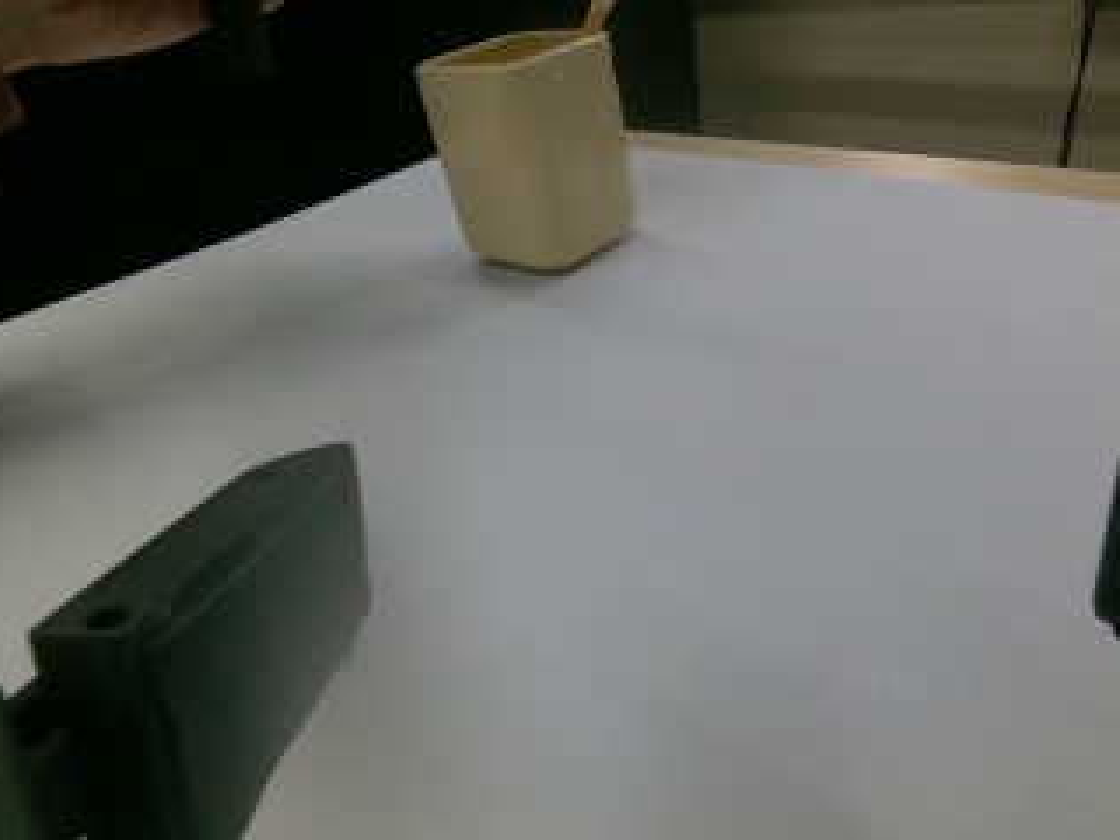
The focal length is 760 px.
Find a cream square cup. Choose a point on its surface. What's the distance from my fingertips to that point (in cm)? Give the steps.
Where the fingertips would meet: pixel (720, 463), depth ≈ 11.2 cm
Cream square cup: pixel (519, 92), depth ≈ 36.0 cm
Ahead = object depth - fingertip depth = 36.0 - 11.2 = 24.8 cm
Right of the fingertips ≈ -7.5 cm
Down from the fingertips ≈ -16.1 cm
Distance = sqrt(ahead^2 + right^2 + down^2) = sqrt(24.8^2 + (-7.5)^2 + (-16.1)^2) = 30.5 cm
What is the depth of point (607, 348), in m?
0.346
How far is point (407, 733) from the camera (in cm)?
19.7
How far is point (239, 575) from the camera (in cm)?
6.5
